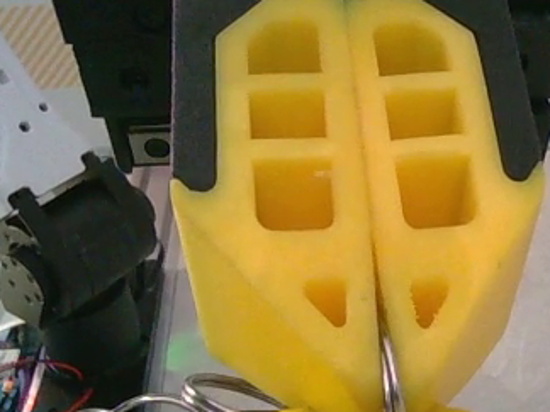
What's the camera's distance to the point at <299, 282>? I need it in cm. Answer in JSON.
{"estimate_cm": 8.1}
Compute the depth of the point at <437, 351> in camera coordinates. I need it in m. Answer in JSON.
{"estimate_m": 0.077}
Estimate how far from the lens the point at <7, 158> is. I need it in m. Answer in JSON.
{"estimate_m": 0.384}
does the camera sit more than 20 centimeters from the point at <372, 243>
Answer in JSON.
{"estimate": false}
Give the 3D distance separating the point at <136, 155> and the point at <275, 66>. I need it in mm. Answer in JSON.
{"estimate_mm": 62}
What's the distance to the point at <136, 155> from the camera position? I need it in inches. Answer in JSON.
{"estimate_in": 6.2}
